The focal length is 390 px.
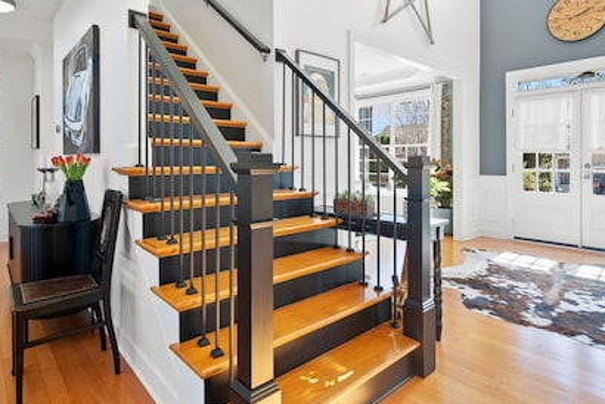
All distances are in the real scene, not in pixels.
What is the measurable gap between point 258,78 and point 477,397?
8.30 ft

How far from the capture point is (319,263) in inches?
91.3

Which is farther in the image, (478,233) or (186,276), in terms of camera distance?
(478,233)

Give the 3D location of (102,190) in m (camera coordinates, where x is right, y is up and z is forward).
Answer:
(-1.43, 0.09, 2.79)

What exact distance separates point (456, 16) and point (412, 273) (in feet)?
14.0

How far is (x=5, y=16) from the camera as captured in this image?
4013 mm

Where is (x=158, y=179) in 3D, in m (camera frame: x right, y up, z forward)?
(-0.83, 0.14, 2.25)

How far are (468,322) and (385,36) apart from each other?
109 inches

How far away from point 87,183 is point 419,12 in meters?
3.88

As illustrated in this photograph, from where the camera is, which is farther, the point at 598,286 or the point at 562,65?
the point at 562,65

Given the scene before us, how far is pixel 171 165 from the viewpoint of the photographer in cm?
184

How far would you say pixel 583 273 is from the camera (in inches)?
157

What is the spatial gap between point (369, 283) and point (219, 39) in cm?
254

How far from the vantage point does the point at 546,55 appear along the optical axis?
4.91 m

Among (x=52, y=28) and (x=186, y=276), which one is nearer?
(x=186, y=276)

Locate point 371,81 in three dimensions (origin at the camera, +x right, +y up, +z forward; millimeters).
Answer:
(1180, 2105, 6581)

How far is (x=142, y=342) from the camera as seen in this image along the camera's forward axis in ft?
6.97

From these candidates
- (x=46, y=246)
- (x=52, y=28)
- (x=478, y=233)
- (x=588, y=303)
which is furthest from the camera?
(x=478, y=233)

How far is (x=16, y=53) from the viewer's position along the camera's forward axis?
5.21 m

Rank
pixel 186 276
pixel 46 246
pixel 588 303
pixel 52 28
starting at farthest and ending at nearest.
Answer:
1. pixel 52 28
2. pixel 588 303
3. pixel 46 246
4. pixel 186 276

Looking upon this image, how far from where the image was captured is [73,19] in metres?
3.27

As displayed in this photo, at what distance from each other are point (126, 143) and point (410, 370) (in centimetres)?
207

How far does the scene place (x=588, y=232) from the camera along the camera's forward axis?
4.89m
